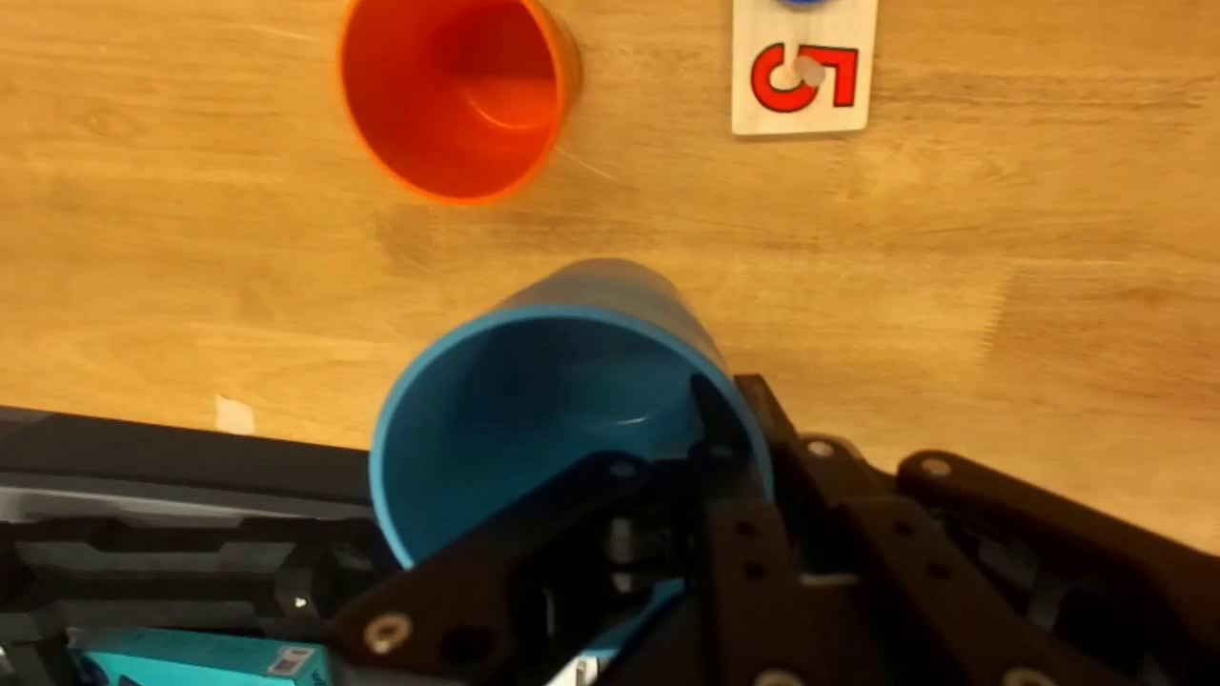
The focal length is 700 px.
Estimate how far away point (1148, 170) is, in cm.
28.5
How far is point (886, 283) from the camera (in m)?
0.322
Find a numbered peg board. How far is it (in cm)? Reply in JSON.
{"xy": [823, 30], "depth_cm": 27.2}
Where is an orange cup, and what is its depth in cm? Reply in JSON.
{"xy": [459, 68], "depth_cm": 30.5}
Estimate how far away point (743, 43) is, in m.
0.278
